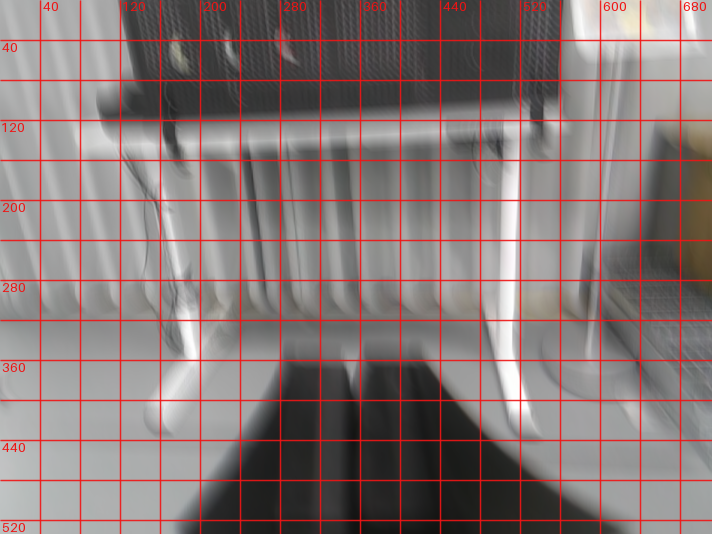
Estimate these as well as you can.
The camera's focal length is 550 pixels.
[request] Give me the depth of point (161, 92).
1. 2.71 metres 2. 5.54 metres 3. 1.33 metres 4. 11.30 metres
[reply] 3
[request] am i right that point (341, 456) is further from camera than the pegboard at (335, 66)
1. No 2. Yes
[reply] 1
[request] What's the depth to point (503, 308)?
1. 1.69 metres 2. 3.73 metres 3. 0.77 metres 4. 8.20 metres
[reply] 1
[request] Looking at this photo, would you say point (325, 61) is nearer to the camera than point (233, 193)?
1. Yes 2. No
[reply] 1
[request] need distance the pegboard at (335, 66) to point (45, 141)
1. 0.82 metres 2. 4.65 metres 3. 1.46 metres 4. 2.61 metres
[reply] 3
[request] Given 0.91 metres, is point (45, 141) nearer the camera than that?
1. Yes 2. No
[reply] 2
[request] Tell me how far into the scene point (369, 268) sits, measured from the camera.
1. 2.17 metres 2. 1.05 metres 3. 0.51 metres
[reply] 1
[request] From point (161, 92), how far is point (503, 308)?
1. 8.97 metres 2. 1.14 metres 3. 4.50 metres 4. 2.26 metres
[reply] 2
